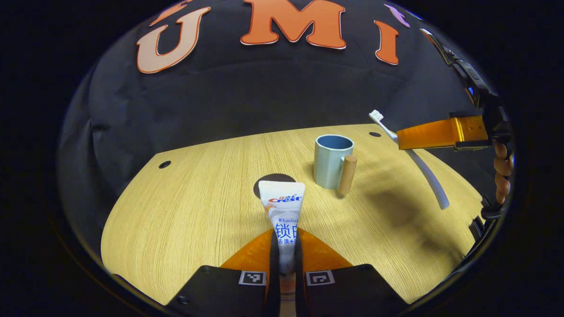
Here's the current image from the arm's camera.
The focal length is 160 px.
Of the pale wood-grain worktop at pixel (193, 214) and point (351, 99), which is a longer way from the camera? Point (351, 99)
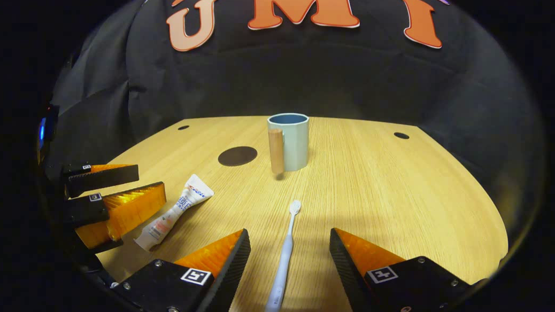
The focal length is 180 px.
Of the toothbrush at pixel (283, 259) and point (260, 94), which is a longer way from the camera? Point (260, 94)
